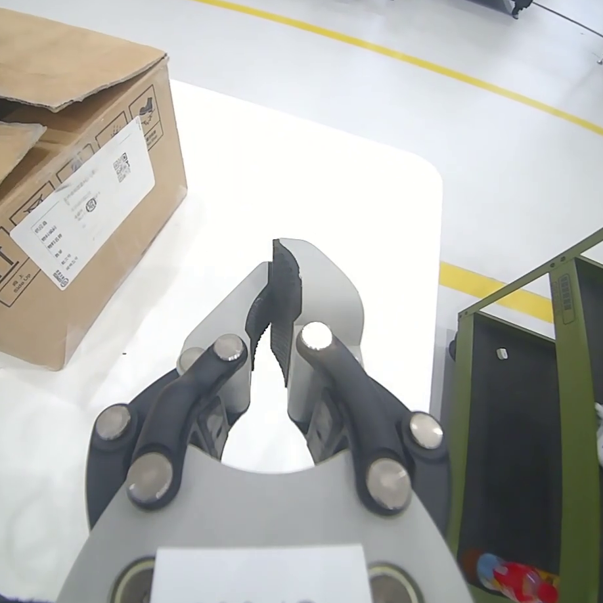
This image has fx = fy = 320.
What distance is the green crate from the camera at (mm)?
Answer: 465
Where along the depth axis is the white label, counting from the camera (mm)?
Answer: 228
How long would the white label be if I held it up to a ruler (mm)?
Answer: 126
